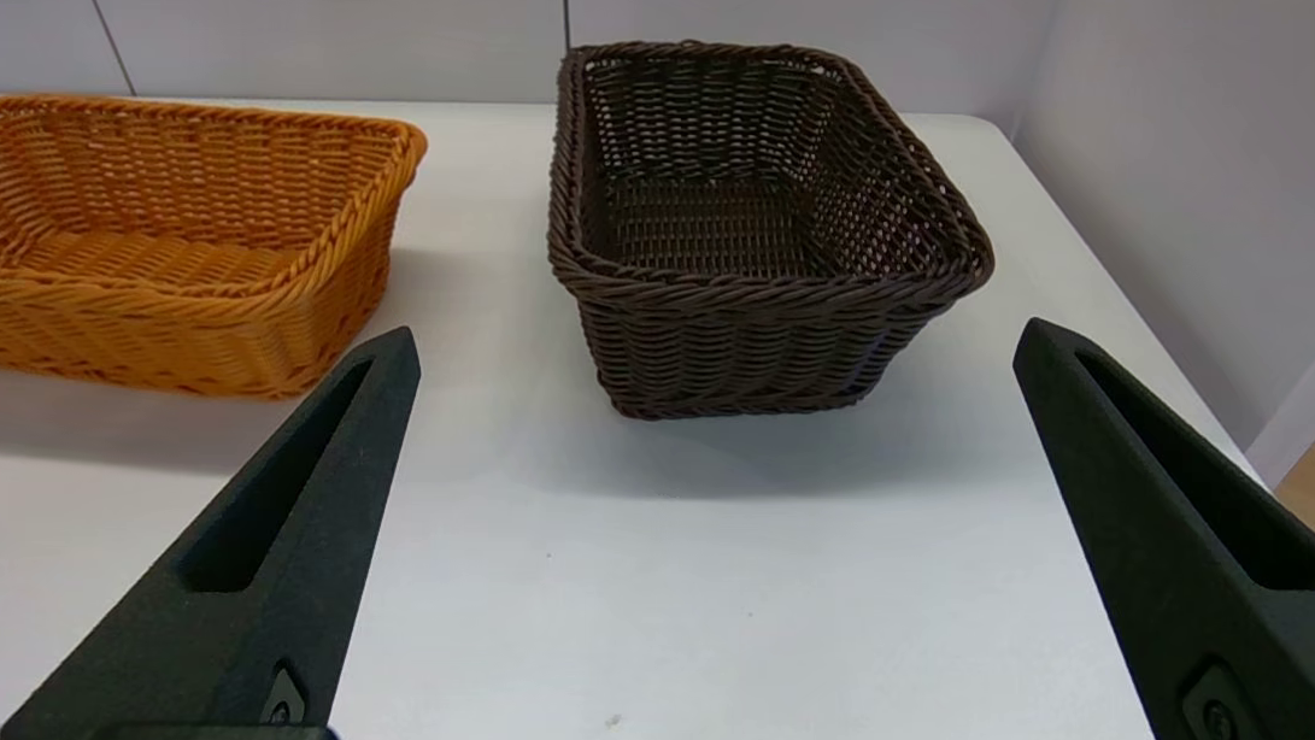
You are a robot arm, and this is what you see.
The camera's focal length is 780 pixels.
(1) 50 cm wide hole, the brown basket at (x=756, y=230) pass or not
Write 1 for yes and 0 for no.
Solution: 1
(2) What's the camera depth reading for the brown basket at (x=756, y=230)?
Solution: Approx. 52.9 cm.
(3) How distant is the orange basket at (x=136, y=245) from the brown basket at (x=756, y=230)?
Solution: Approx. 40.8 cm.
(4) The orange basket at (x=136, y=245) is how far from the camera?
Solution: Approx. 50.4 cm.
